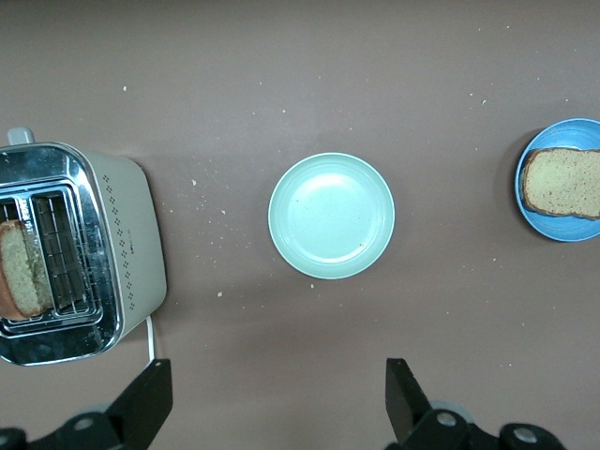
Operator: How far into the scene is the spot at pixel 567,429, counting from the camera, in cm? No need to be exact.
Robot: 64 centimetres
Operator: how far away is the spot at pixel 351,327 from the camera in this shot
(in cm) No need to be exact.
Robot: 61 centimetres
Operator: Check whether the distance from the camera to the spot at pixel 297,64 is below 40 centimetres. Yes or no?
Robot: no
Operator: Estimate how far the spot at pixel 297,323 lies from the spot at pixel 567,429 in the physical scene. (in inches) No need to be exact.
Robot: 21 inches
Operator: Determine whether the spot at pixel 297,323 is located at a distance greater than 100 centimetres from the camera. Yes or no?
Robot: no
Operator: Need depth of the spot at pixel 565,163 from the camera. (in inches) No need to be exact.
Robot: 22 inches
